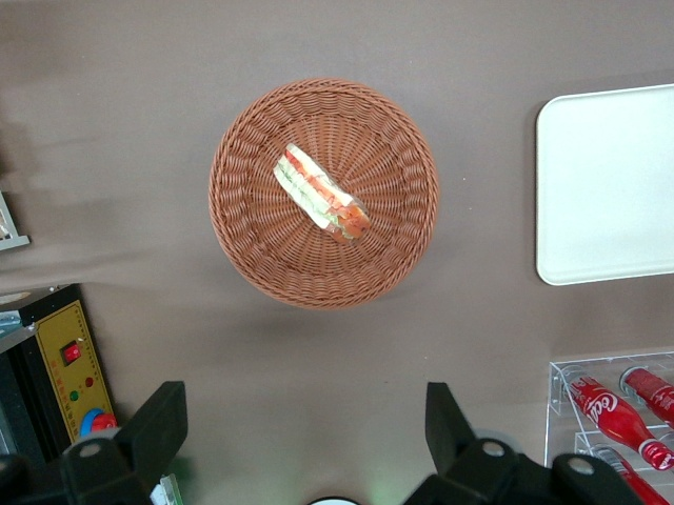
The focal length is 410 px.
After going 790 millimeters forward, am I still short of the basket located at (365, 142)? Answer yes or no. No
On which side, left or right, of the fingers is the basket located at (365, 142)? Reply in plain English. Relative to the end effector, the basket located at (365, 142) falls on the right.
